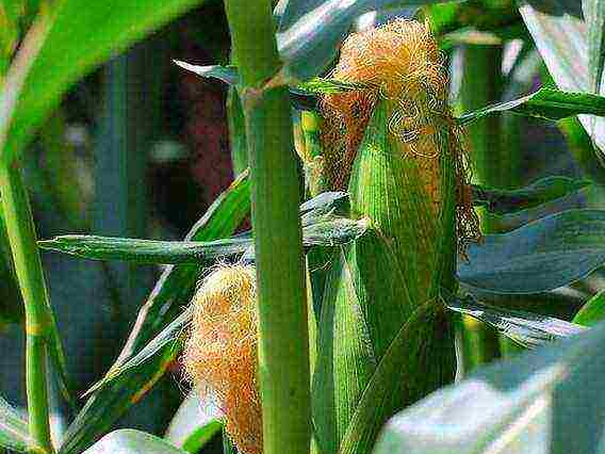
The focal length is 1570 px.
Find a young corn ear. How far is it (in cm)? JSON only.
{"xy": [227, 352], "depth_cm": 89.5}
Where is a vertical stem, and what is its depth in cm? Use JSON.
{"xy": [483, 166], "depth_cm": 124.1}
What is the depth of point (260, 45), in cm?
76.9
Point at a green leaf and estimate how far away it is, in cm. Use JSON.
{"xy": [217, 249], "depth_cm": 87.7}
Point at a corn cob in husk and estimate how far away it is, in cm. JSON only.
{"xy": [392, 258], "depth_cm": 83.5}
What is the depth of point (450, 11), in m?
1.156
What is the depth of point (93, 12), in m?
0.564
